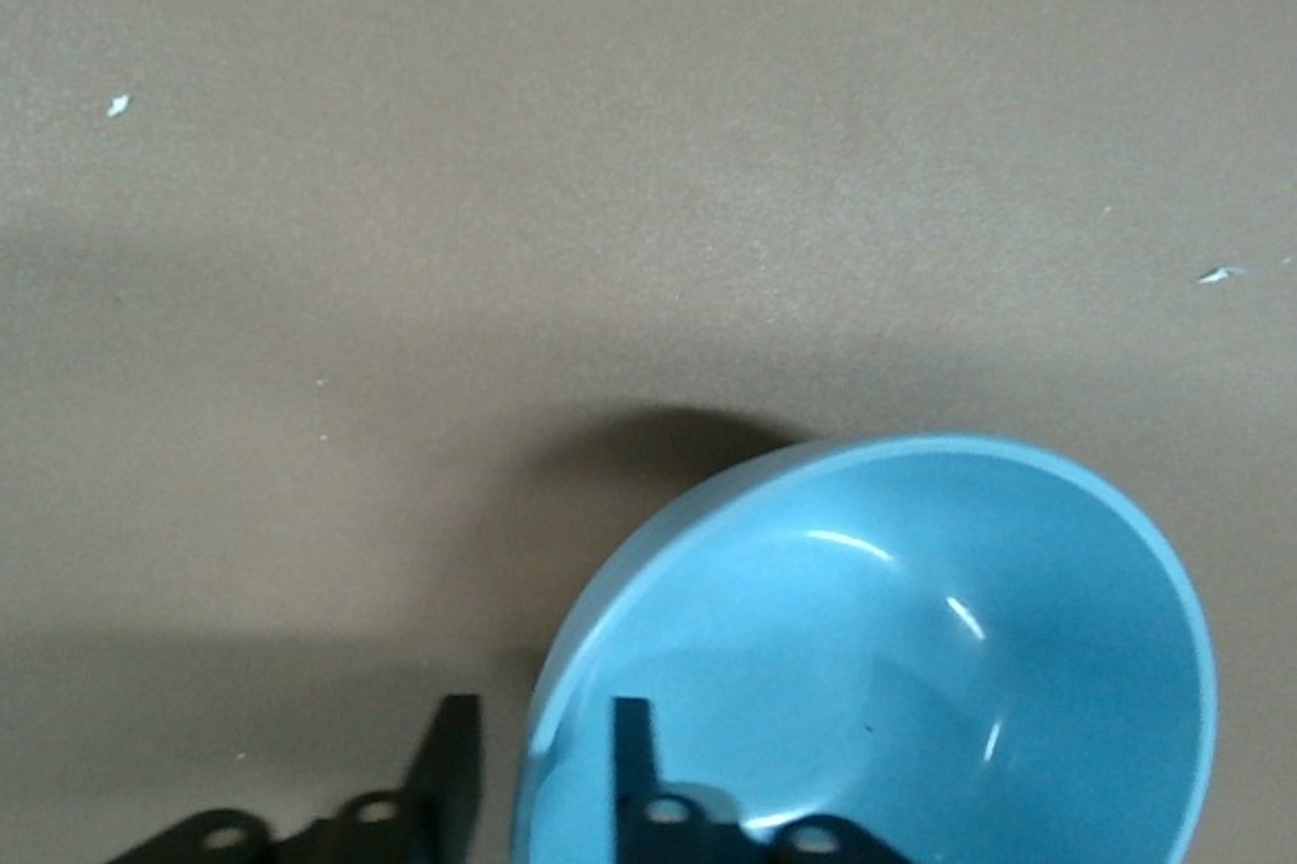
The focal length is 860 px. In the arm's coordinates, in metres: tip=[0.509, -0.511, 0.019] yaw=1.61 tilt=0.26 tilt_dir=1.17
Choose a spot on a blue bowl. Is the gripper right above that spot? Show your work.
Blue bowl: pixel (935, 641)
Going straight down, the gripper lands at: (543, 781)
Gap right in the picture ≈ 0.086 m
Gap up in the picture ≈ 0.018 m
Picture right, in the arm's axes = (cos(yaw), sin(yaw)) = (cos(1.61), sin(1.61)) = (-0.039, 0.999)
Picture up, in the arm's axes = (-sin(yaw), cos(yaw)) = (-0.999, -0.039)
Move = gap right × picture right + gap up × picture up = 0.086 × (-0.039, 0.999) + 0.018 × (-0.999, -0.039) = (-0.021, 0.085) m
New position = tip + move = (0.509, -0.511) + (-0.021, 0.085) = (0.488, -0.426) m
Length of the move = √((-0.021)² + 0.085²) = 0.088 m
Lined up (within 0.02 m)? 0.088 ≥ 0.02, so no
